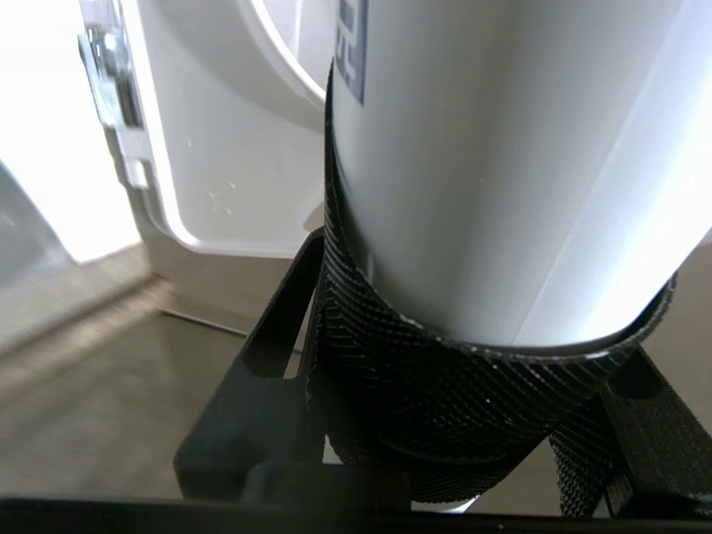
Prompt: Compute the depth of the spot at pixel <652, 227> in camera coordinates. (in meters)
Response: The depth is 0.052 meters.

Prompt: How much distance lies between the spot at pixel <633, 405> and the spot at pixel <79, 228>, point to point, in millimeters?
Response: About 361 millimeters, straight-line.

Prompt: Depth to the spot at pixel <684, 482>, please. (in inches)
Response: Roughly 2.5 inches.

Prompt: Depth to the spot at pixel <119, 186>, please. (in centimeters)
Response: 35.7 centimeters or so.

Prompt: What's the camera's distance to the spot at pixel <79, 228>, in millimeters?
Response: It's about 342 millimeters away.

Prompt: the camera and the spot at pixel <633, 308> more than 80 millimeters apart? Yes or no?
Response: no

